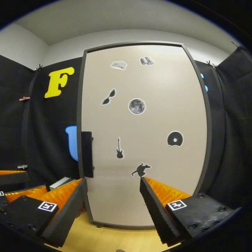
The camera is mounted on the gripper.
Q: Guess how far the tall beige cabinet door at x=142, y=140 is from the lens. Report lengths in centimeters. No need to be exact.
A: 27 centimeters.
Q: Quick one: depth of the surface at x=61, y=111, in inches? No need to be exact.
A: 28 inches.
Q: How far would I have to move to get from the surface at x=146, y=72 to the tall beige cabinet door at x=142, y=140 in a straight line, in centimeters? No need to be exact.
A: 21 centimeters.
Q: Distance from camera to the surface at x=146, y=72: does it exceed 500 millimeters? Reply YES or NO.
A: NO.
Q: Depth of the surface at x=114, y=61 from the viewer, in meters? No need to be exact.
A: 0.29 meters.
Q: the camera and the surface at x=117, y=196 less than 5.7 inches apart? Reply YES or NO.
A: NO.
